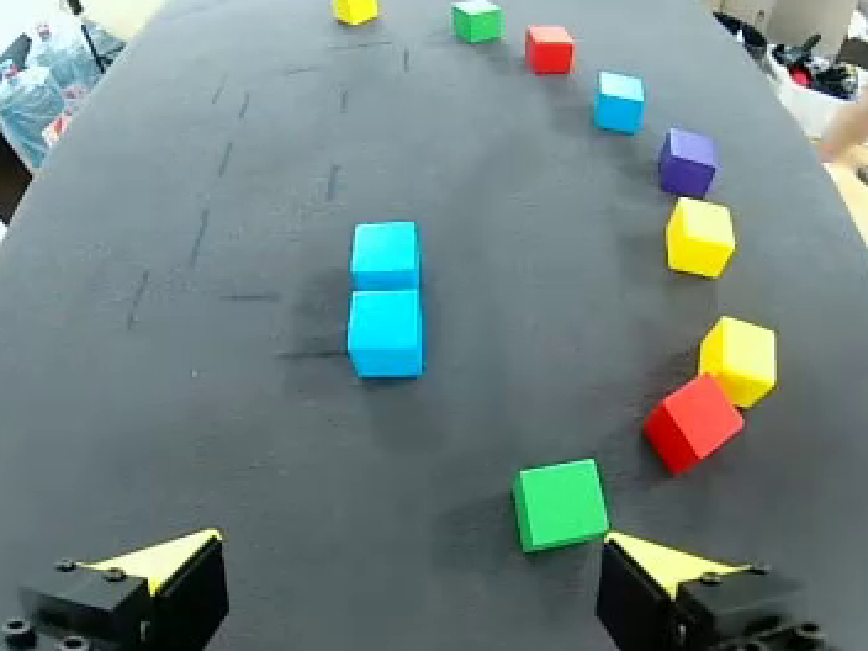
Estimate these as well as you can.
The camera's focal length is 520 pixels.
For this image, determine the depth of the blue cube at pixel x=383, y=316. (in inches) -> Roughly 9.1 in
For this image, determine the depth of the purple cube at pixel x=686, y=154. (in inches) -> Roughly 10.4 in
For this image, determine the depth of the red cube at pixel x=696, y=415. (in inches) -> Roughly 7.6 in
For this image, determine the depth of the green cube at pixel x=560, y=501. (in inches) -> Roughly 7.3 in
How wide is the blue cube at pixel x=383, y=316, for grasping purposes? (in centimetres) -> Roughly 3.2 cm
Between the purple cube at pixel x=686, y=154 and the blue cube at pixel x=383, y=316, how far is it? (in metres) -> Roughly 0.209 m
